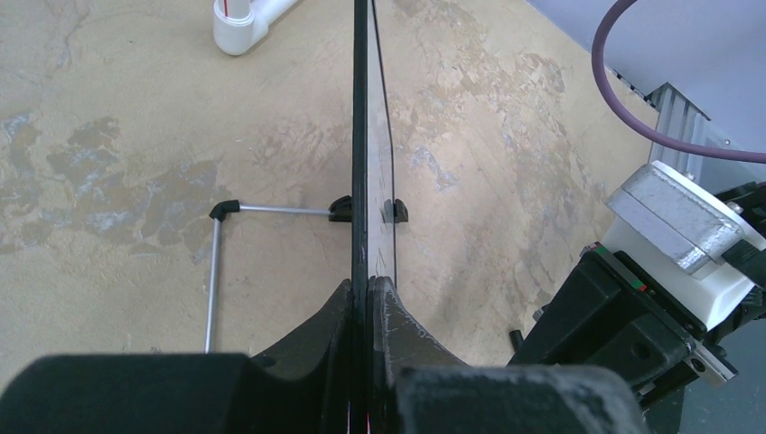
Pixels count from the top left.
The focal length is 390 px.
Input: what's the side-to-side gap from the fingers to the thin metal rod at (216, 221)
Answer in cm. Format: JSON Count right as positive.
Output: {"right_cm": -13.4}
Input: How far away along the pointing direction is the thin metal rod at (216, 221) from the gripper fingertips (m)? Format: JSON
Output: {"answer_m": 0.131}
